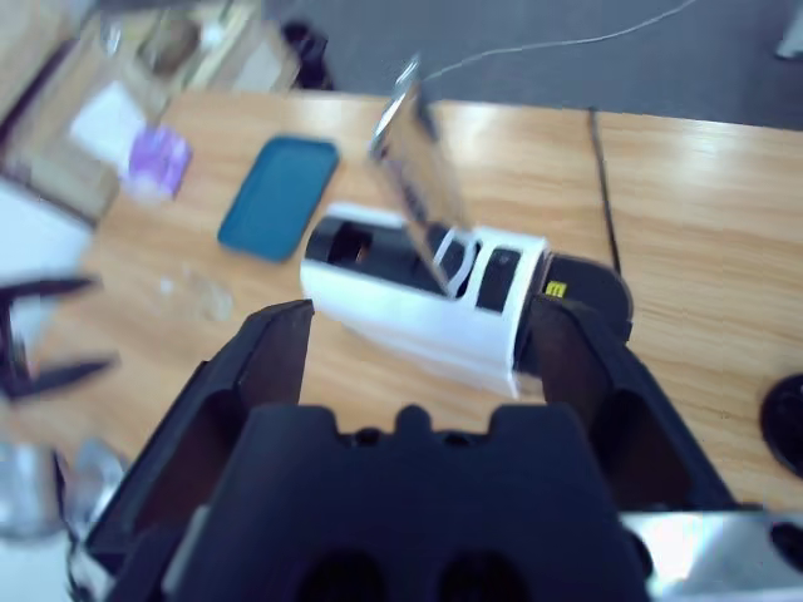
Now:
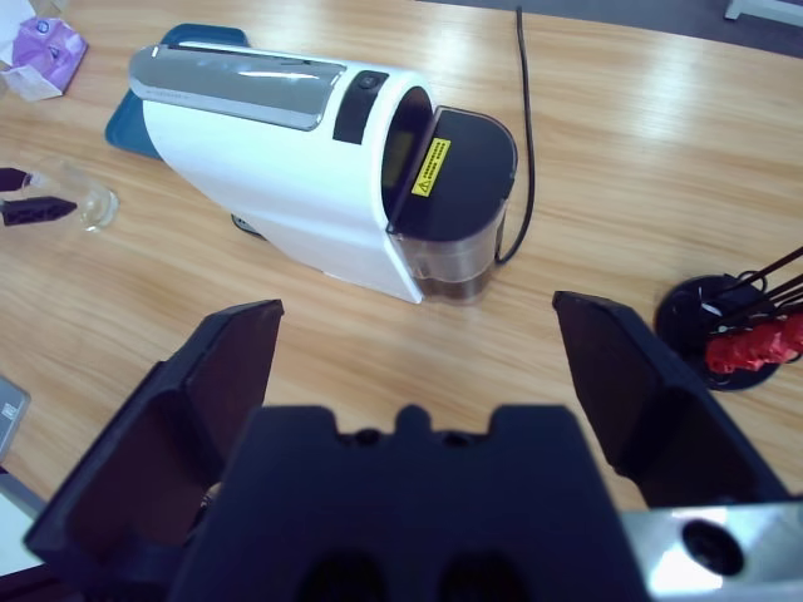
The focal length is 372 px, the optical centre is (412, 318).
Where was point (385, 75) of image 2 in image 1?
[520, 253]
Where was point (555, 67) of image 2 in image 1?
[631, 164]
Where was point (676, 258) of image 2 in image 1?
[773, 354]
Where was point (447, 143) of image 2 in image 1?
[562, 287]
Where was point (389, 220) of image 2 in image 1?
[515, 359]
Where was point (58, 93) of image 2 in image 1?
[170, 197]
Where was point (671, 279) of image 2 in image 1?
[772, 375]
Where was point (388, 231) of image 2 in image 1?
[514, 368]
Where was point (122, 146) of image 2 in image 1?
[232, 247]
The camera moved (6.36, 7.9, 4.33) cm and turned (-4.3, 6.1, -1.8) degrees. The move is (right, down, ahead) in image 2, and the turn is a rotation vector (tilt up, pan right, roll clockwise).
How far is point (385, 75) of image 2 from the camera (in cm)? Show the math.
Match in image 1: (520, 253)
Lens distortion: small
Without the rotation = (520, 253) rotated by (4.3, -6.1, 1.8) degrees = (482, 229)
Shift in y = 229 − 75 = 154 px
Pixels from centre = 229 − 318 = -89 px
Depth = (focal length × move down − pixels from centre × move ahead) ÷ shift = (372 × 7.9 − (-89) × 4.33) ÷ 154 = (2938.8 − (-385.37)) ÷ 154 = 3324.17 ÷ 154 = 21.6 cm
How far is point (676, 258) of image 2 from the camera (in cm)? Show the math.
Match in image 1: (773, 354)
Lens distortion: small
Without the rotation = (773, 354) rotated by (4.3, -6.1, 1.8) degrees = (701, 334)
Shift in y = 334 − 258 = 76 px
Pixels from centre = 334 − 318 = 16 px
Depth = (focal length × move down − pixels from centre × move ahead) ÷ shift = (372 × 7.9 − 16 × 4.33) ÷ 76 = (2938.8 − 69.28) ÷ 76 = 2869.52 ÷ 76 = 37.8 cm
